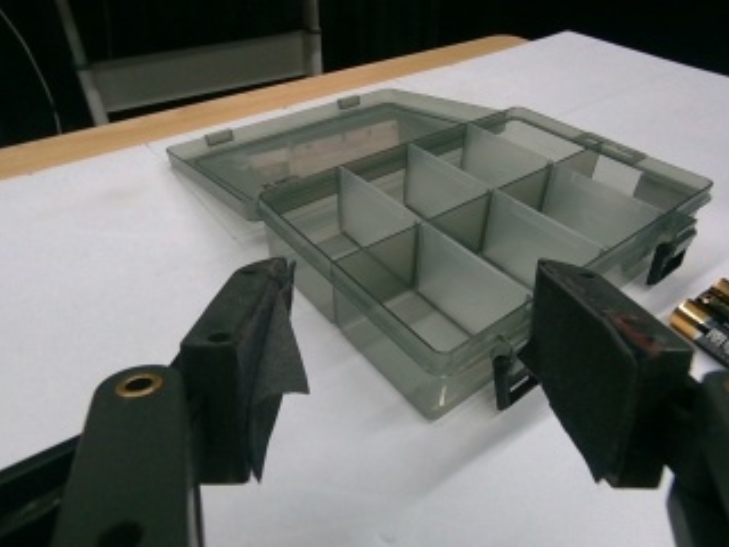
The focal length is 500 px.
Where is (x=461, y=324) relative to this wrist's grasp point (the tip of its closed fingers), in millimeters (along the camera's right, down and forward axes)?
(35, 16, 115)

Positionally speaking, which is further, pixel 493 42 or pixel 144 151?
pixel 493 42

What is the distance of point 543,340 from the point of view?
0.095 metres

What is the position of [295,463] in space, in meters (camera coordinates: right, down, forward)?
(-0.025, 0.068, 0.177)

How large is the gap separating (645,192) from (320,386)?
0.711ft

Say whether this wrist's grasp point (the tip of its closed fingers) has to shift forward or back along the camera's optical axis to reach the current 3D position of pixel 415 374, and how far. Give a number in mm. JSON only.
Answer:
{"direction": "forward", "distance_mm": 69}

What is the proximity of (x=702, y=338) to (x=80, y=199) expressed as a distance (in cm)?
35.1

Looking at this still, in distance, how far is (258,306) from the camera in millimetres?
83

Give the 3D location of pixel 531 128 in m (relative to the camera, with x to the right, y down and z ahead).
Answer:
(0.109, -0.094, 0.322)

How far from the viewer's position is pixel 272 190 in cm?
24.1

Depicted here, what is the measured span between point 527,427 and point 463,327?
54mm

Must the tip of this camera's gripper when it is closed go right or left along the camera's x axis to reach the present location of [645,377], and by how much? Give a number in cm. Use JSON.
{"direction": "right", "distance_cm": 3.0}

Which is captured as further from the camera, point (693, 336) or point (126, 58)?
point (126, 58)

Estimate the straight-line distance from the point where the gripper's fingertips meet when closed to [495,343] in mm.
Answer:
78

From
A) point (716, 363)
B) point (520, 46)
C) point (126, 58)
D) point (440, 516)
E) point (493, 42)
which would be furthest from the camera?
point (126, 58)

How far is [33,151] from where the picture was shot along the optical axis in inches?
15.74

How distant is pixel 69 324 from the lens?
22.7cm

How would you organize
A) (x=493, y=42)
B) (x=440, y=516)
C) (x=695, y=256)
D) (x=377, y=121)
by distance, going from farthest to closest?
(x=493, y=42) → (x=377, y=121) → (x=695, y=256) → (x=440, y=516)

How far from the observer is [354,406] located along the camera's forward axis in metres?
0.196

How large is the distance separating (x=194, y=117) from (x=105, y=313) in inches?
10.76

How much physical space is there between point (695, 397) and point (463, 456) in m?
0.124

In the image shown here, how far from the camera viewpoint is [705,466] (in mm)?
61

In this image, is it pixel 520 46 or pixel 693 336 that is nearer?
pixel 693 336

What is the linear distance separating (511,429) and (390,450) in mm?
48

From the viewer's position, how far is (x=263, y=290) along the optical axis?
0.089 m

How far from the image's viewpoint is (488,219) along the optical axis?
0.256 metres

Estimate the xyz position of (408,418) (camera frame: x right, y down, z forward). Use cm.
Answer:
(1.7, 5.6, 19.2)
